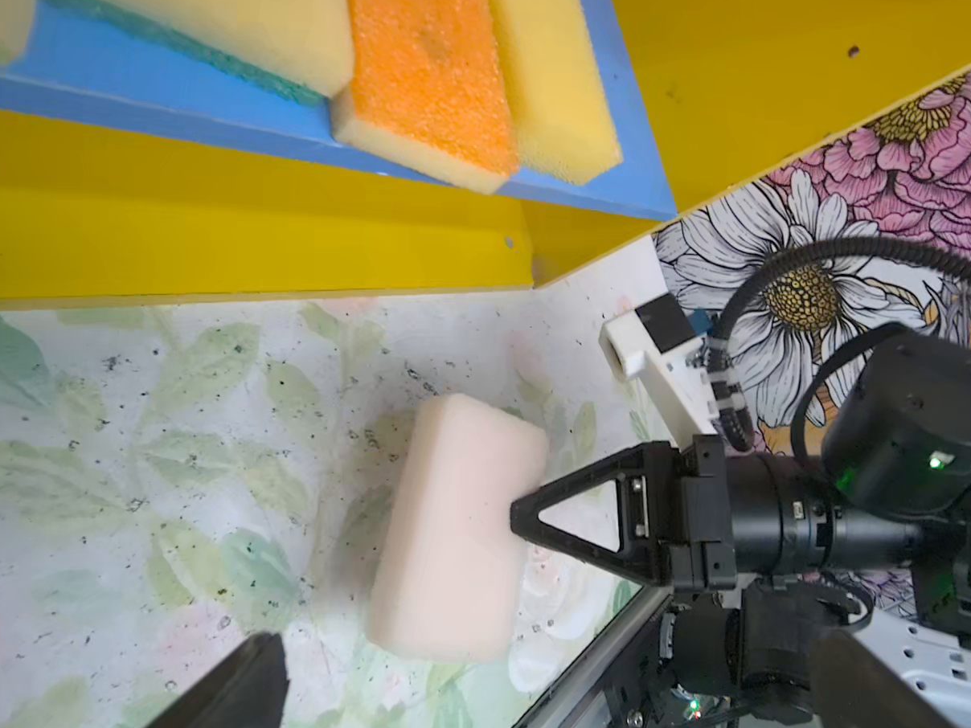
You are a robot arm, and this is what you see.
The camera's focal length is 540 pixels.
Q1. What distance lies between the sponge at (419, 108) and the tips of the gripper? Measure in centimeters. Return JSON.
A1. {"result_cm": 16.3}

